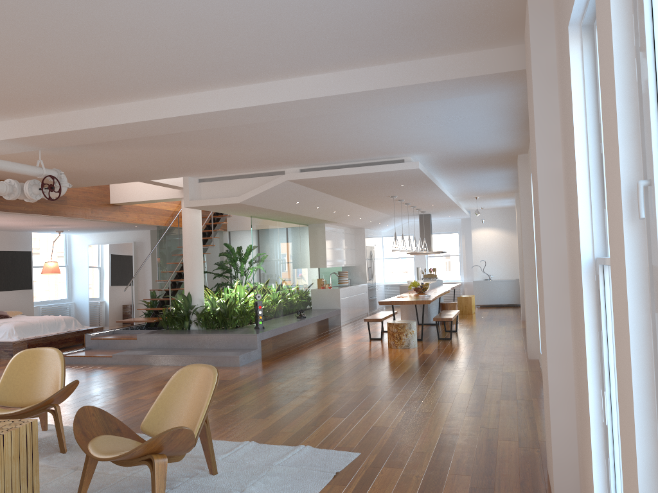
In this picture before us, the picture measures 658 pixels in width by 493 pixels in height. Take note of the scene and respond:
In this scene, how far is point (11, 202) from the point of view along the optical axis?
800 centimetres

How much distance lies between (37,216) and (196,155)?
431cm

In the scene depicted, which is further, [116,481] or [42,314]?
[42,314]

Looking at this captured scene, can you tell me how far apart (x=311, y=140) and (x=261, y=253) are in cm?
451

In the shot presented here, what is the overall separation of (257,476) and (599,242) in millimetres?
2535

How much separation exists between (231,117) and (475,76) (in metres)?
2.01

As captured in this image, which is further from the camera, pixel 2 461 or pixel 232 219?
pixel 232 219

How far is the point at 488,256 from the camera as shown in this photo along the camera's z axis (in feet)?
52.5

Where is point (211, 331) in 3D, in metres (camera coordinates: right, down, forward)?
(-1.87, 1.35, 9.02)

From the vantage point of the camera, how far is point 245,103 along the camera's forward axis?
450cm

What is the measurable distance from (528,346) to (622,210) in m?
6.45

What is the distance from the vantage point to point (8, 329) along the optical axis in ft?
32.4

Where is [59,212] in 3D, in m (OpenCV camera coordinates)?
(-4.18, -0.52, 8.83)

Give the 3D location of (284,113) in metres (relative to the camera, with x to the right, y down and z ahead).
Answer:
(-0.37, -1.10, 4.74)

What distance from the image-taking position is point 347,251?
14.4 m

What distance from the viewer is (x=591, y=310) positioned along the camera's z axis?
7.84ft

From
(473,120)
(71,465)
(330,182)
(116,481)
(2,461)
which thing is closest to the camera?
(2,461)

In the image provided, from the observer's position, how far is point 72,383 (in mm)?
4416

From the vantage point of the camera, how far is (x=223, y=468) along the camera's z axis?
3863 mm

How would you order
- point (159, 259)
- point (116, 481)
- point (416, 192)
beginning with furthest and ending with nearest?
point (159, 259), point (416, 192), point (116, 481)

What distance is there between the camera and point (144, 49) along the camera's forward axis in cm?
368

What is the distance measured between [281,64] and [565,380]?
9.07 ft

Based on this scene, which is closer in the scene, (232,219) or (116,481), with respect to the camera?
(116,481)
